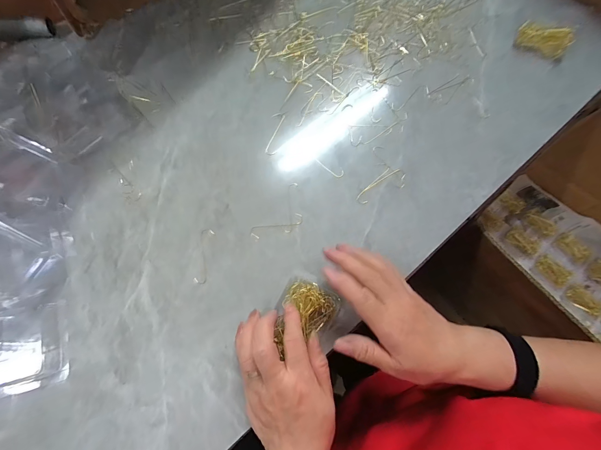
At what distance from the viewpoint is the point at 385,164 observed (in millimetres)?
378

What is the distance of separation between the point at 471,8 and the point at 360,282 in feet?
1.611

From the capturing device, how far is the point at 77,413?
29.3 centimetres

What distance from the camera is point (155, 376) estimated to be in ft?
0.991

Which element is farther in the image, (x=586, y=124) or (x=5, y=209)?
(x=586, y=124)

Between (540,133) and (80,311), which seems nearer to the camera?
(80,311)

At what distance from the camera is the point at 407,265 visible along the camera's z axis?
1.119 feet

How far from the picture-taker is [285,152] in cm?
38.3

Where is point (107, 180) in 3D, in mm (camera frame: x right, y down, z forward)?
(-239, -55, 369)

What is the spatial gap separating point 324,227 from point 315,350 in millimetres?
137

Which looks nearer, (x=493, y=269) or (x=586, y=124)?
(x=493, y=269)

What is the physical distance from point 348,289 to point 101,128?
14.67 inches

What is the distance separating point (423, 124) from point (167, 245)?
363 mm

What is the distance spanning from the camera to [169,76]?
422 millimetres

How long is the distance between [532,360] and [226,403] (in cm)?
29.4

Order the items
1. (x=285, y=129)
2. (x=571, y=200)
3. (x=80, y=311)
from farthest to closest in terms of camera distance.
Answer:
(x=571, y=200), (x=285, y=129), (x=80, y=311)

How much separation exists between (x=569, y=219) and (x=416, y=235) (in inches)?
23.64

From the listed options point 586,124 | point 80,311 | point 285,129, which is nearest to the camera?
point 80,311

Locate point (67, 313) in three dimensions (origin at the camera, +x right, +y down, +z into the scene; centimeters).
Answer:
(-25.1, 9.6, 32.2)

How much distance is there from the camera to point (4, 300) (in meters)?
0.309

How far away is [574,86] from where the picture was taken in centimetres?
42.9

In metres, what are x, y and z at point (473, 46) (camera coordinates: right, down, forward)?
(0.259, -0.267, 0.448)

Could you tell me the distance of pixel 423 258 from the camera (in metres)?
0.343
